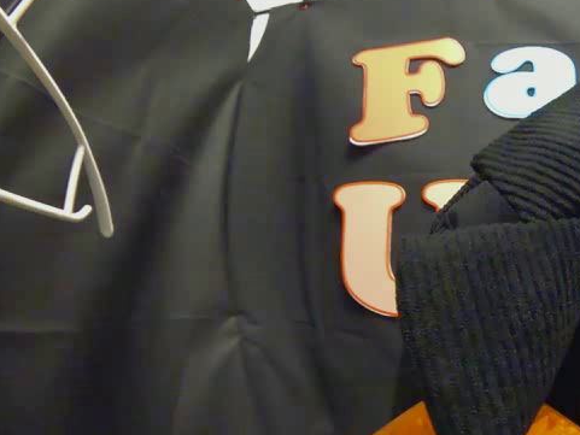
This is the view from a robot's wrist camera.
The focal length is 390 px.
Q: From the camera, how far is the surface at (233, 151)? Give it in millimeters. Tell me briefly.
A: It's about 985 millimeters away.
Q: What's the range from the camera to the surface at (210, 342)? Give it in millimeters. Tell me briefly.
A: Maybe 827 millimeters.
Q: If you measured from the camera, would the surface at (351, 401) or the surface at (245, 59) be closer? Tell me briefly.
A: That's the surface at (351, 401).
